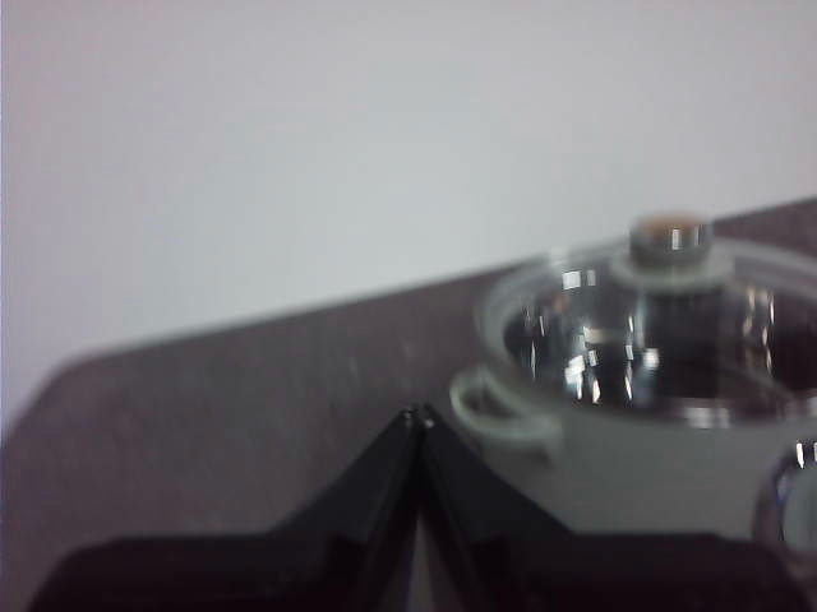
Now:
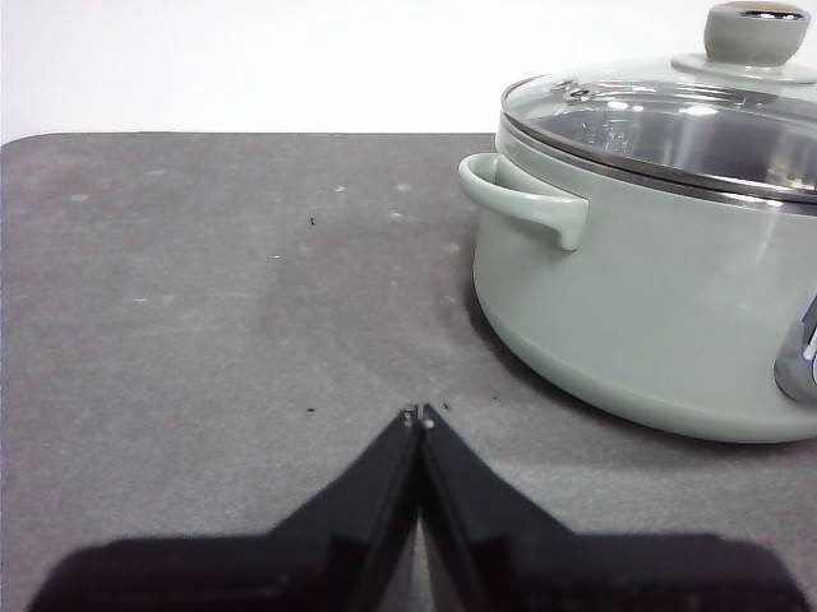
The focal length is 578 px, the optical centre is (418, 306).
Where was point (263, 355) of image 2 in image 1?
hidden
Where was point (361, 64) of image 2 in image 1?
[354, 239]
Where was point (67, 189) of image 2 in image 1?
[112, 415]
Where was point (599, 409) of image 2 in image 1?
hidden
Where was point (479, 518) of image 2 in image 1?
on the gripper
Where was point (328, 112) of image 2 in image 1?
[332, 284]
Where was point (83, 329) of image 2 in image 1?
hidden
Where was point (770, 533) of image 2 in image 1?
out of view
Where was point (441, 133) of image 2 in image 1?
[435, 283]
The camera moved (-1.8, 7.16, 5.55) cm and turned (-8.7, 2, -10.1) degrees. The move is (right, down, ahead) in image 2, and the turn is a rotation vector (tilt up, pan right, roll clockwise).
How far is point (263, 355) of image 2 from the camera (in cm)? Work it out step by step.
Match in image 1: hidden, so can't triangulate
Depth by eye ~ 34.1 cm
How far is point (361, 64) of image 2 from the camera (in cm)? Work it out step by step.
Match in image 1: (354, 239)
Lens distortion: small
Without the rotation = (354, 239) rotated by (8.7, -2, 10.1) degrees = (352, 135)
Parallax in y = 135 - 64 = 71 px
Pixels from centre = 135 - 306 = -171 px
Depth = (focal length * move down - pixels from centre * move ahead) / parallax = (578 * 7.16 - (-171) * 5.55) / 71 = (4138.48 - (-949.05)) / 71 = 5087.53 / 71 = 71.7 cm
